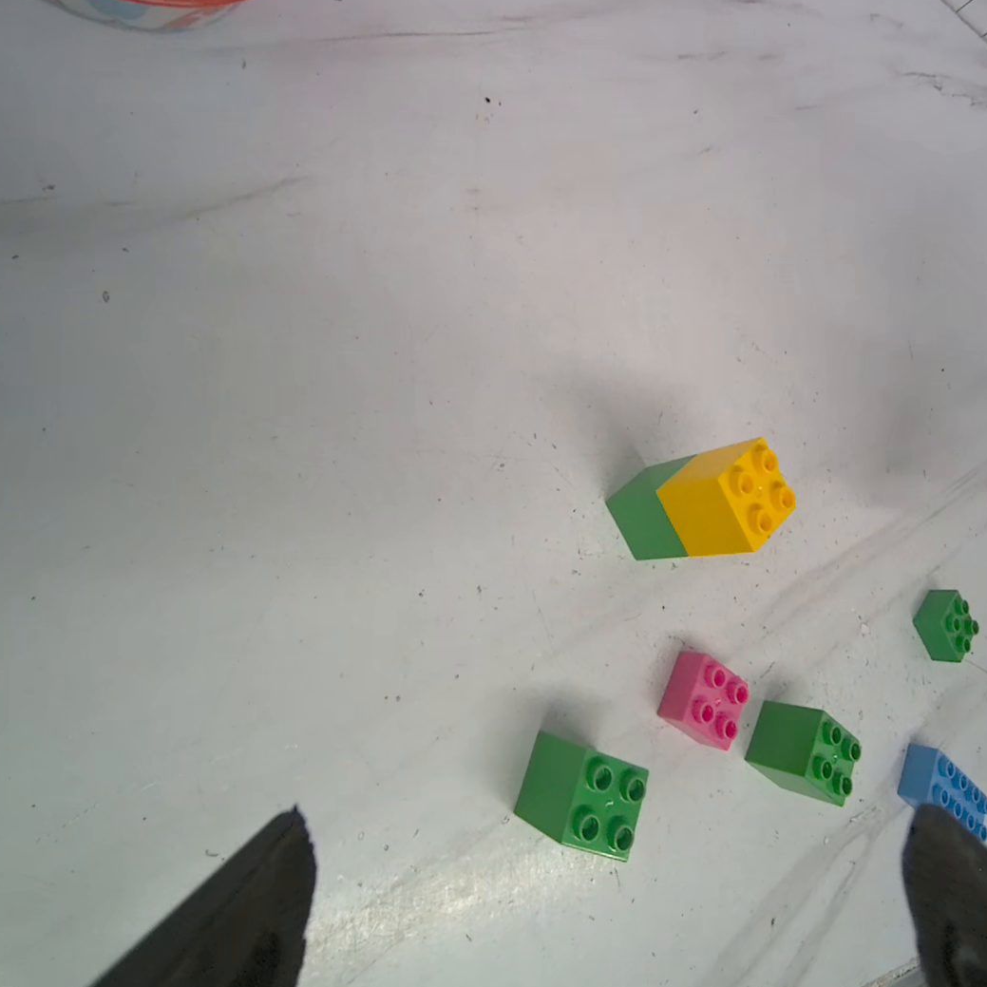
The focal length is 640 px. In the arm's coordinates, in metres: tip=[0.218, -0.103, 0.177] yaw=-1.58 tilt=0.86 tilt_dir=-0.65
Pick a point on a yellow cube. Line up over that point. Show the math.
Yellow cube: at (725, 499)
Spot straight below the gripper: (321, 701)
Offset right in the picture ≈ 0.123 m
Offset up in the picture ≈ 0.067 m
Picture right, in the arm's axes = (cos(yaw), sin(yaw)) = (cos(-1.58), sin(-1.58)) = (-0.009, -1.000)
Picture up, in the arm's axes = (-sin(yaw), cos(yaw)) = (1.000, -0.009)
Move = offset right × picture right + offset up × picture up = 0.123 × (-0.009, -1.000) + 0.067 × (1.000, -0.009) = (0.066, -0.124) m
Goal = tip + move = (0.218, -0.103) + (0.066, -0.124) = (0.284, -0.227) m
Length of the move = √(0.066² + (-0.124)²) = 0.140 m
Lined up before moving (within 0.02 m)? 0.140 ≥ 0.02, so no
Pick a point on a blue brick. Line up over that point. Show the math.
Blue brick: at (934, 784)
Spot straight below the gripper: (321, 701)
Offset right in the picture ≈ 0.346 m
Offset up in the picture ≈ -0.070 m
Picture right, in the arm's axes = (cos(yaw), sin(yaw)) = (cos(-1.58), sin(-1.58)) = (-0.009, -1.000)
Picture up, in the arm's axes = (-sin(yaw), cos(yaw)) = (1.000, -0.009)
Move = offset right × picture right + offset up × picture up = 0.346 × (-0.009, -1.000) + (-0.070) × (1.000, -0.009) = (-0.073, -0.345) m
Goal = tip + move = (0.218, -0.103) + (-0.073, -0.345) = (0.145, -0.448) m
Length of the move = √((-0.073)² + (-0.345)²) = 0.353 m
Lined up before moving (within 0.02 m)? 0.353 ≥ 0.02, so no
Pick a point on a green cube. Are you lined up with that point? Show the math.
Green cube: at (579, 791)
Spot straight below the gripper: (321, 701)
Offset right in the picture ≈ 0.082 m
Offset up in the picture ≈ -0.032 m
Picture right, in the arm's axes = (cos(yaw), sin(yaw)) = (cos(-1.58), sin(-1.58)) = (-0.009, -1.000)
Picture up, in the arm's axes = (-sin(yaw), cos(yaw)) = (1.000, -0.009)
Move = offset right × picture right + offset up × picture up = 0.082 × (-0.009, -1.000) + (-0.032) × (1.000, -0.009) = (-0.033, -0.082) m
Goal = tip + move = (0.218, -0.103) + (-0.033, -0.082) = (0.185, -0.185) m
Length of the move = √((-0.033)² + (-0.082)²) = 0.088 m
Lined up (within 0.02 m)? 0.088 ≥ 0.02, so no
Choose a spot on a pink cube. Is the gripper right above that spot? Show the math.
Pink cube: at (706, 696)
Spot straight below the gripper: (321, 701)
Offset right in the picture ≈ 0.164 m
Offset up in the picture ≈ -0.008 m
Picture right, in the arm's axes = (cos(yaw), sin(yaw)) = (cos(-1.58), sin(-1.58)) = (-0.009, -1.000)
Picture up, in the arm's axes = (-sin(yaw), cos(yaw)) = (1.000, -0.009)
Move = offset right × picture right + offset up × picture up = 0.164 × (-0.009, -1.000) + (-0.008) × (1.000, -0.009) = (-0.009, -0.164) m
Goal = tip + move = (0.218, -0.103) + (-0.009, -0.164) = (0.209, -0.267) m
Length of the move = √((-0.009)² + (-0.164)²) = 0.164 m
Lined up (within 0.02 m)? 0.164 ≥ 0.02, so no
